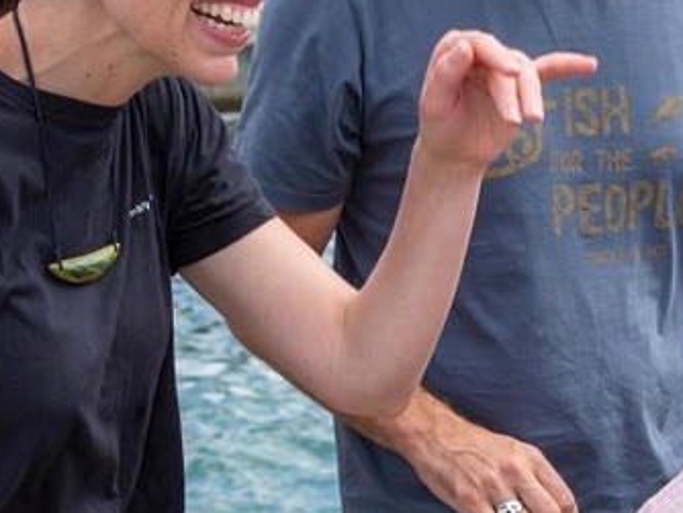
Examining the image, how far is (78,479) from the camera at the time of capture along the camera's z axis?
2.02m

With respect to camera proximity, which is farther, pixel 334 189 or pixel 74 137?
pixel 334 189

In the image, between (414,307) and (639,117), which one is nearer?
(414,307)

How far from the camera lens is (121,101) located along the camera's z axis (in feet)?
6.60

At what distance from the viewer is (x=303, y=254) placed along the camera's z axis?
2274mm

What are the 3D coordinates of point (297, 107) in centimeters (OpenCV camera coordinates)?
(-6, -21, 257)

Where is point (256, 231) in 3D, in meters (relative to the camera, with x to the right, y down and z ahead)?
(-0.10, -0.03, 2.26)

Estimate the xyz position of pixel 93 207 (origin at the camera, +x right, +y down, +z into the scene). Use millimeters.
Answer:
(-268, -53, 1997)

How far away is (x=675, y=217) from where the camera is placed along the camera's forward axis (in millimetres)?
2663

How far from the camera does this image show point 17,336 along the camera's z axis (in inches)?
74.5

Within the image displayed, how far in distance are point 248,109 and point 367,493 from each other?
58cm

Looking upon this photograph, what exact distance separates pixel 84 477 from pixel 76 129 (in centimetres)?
38

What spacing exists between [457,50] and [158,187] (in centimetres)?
43

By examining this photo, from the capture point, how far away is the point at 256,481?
770 centimetres

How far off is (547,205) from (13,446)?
930 millimetres

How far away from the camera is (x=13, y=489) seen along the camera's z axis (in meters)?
1.94

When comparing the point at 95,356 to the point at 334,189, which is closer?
the point at 95,356

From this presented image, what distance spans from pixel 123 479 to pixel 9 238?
0.38 metres

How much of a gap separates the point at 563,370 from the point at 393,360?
48 centimetres

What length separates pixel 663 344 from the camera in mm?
2652

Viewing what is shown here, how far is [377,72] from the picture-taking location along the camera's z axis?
2561 mm
